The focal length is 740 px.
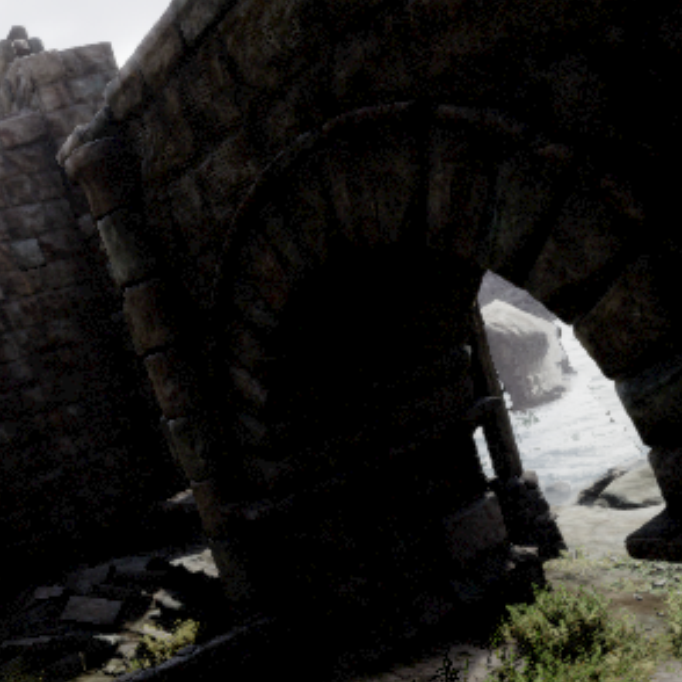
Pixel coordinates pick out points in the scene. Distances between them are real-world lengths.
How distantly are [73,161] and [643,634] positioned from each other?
270 inches

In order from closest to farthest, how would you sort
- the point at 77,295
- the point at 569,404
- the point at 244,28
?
the point at 244,28, the point at 77,295, the point at 569,404

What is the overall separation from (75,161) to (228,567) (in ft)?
12.9

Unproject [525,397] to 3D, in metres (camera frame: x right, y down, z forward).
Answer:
(7.66, 2.59, 31.86)

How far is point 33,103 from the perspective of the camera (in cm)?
1146

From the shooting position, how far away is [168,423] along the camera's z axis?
7.07m

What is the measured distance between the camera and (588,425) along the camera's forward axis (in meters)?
25.5

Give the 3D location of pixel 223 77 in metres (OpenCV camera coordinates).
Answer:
(-0.82, -1.73, 5.45)

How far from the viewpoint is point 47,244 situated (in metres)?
11.2

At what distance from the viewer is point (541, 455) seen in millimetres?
22576

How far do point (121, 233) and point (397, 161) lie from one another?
131 inches

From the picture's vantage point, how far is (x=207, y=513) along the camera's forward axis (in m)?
6.94

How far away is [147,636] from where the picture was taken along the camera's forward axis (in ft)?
26.7

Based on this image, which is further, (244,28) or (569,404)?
(569,404)

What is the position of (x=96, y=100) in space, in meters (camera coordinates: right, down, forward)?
(-3.64, -3.42, 11.58)

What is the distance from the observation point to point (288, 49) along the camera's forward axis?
4875 millimetres

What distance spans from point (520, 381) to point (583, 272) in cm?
2956

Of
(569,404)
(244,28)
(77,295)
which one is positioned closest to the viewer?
(244,28)

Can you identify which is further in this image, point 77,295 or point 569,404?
point 569,404

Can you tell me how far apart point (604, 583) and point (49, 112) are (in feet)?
32.3

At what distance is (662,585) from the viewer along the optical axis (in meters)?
8.40

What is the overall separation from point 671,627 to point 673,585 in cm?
131

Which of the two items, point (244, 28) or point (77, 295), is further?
point (77, 295)
